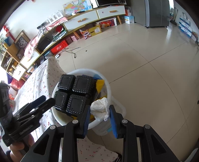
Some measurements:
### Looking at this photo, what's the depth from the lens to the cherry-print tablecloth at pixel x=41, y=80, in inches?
11.0 inches

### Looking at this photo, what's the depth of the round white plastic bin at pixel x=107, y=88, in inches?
7.7 inches

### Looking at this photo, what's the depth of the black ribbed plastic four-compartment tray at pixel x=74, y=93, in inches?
7.6 inches

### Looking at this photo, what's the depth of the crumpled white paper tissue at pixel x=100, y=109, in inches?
4.4 inches

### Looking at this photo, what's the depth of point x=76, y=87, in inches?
7.3 inches

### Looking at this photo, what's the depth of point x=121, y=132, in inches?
2.5 inches

